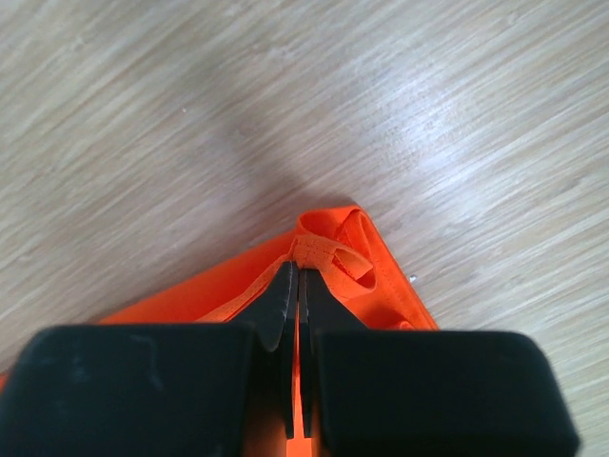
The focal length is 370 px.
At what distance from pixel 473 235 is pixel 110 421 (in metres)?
0.204

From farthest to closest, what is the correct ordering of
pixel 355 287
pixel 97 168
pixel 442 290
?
pixel 442 290
pixel 97 168
pixel 355 287

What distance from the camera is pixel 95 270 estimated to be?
211 mm

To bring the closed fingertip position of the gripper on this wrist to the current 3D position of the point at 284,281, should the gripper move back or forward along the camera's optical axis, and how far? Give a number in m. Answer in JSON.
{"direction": "back", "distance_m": 0.031}

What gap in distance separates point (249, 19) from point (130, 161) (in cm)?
9.0

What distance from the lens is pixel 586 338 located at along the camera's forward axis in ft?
0.754

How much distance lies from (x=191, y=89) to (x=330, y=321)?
0.137 m

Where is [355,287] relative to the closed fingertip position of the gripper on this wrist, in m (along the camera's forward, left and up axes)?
(0.013, -0.024, -0.008)

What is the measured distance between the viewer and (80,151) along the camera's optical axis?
18.6 centimetres

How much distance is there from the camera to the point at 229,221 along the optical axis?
0.200 metres

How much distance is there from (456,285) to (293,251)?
0.112 meters

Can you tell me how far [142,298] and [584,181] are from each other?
0.826ft

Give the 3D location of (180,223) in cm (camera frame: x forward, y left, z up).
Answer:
(20.0, 6.8, 0.3)

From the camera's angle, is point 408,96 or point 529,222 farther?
point 529,222

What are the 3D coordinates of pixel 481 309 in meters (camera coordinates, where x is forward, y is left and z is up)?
(0.222, -0.105, -0.049)

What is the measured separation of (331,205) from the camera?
0.646 feet

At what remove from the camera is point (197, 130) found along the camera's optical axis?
0.182 m

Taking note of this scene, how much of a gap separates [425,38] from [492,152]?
6.5 centimetres

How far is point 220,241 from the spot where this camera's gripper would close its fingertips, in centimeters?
7.1

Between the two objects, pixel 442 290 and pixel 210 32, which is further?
pixel 442 290

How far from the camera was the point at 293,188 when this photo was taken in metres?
0.193

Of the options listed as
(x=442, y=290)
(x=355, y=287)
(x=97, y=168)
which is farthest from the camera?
(x=442, y=290)

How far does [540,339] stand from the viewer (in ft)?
0.754

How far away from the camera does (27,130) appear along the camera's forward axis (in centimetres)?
18.2

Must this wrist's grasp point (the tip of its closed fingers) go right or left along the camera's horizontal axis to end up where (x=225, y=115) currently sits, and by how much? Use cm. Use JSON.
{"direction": "left", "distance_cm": 3.6}

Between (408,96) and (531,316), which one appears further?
(531,316)

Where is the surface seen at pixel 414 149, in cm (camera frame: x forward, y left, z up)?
(18.6, -5.4, 4.0)
